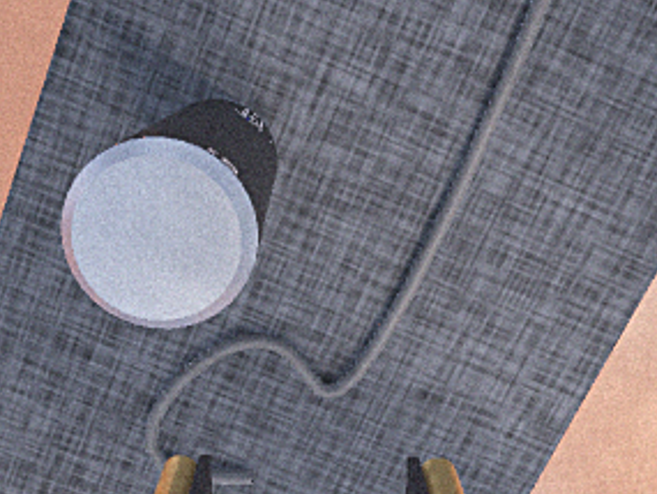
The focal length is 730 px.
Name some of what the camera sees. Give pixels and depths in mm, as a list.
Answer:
- can (174, 215): 188 mm

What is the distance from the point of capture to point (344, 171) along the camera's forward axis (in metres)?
0.322

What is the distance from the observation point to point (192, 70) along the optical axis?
1.009 feet

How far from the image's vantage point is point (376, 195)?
1.066 feet

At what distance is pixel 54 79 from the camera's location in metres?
0.307

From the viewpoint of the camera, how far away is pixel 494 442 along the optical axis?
0.360 meters

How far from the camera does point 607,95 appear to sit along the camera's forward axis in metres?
0.316

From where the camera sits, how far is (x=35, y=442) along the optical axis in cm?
35.4
